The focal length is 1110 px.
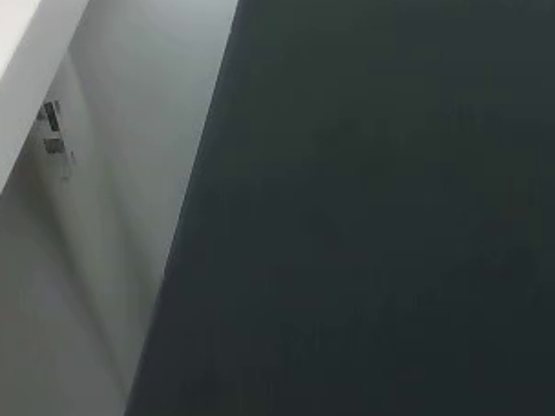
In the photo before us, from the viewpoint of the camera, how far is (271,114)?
477 millimetres

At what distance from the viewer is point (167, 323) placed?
404 millimetres

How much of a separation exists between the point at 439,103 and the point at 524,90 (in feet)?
0.121

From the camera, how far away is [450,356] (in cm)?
37.0

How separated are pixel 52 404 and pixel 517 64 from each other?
1.541 ft

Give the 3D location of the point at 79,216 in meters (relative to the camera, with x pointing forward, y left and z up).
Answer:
(0.696, 0.119, -0.005)

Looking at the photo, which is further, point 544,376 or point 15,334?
point 15,334

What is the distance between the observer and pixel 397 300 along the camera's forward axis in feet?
1.283

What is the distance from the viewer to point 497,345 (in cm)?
36.9

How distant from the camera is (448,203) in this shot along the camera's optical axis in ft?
1.380

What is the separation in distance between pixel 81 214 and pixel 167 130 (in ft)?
0.238

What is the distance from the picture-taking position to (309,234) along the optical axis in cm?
42.2

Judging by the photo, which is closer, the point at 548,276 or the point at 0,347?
the point at 548,276

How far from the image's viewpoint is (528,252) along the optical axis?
395 mm

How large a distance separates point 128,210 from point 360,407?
1.338ft

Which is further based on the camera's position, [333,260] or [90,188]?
[90,188]

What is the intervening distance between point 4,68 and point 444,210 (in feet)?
0.628

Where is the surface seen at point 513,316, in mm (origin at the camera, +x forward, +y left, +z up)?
(377, -81, -38)

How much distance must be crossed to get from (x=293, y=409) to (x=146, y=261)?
41.6 centimetres

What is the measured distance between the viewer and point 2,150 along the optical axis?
1.489 feet

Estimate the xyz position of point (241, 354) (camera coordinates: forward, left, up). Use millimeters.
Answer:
(387, 12, -51)
